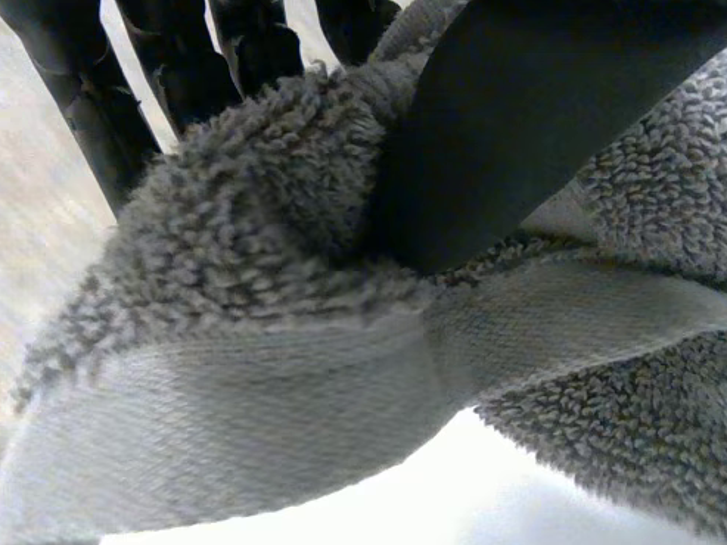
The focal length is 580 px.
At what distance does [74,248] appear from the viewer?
1.820ft

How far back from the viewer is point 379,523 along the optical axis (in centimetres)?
33.2

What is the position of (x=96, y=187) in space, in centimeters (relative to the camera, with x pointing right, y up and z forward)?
(-26.2, 8.3, 54.9)

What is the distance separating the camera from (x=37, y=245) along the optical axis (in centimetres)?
54.1

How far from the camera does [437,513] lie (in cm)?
31.1

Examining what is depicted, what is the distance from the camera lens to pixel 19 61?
0.498 meters

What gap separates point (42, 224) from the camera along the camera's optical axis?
1.765 feet

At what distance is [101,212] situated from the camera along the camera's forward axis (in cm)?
55.6

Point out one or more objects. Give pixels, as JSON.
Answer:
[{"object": "flat woven hem band", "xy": [226, 423]}]

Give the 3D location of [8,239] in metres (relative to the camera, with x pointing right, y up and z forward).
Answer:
(-0.339, 0.031, 0.530)

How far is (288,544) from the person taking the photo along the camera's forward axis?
36.9 centimetres
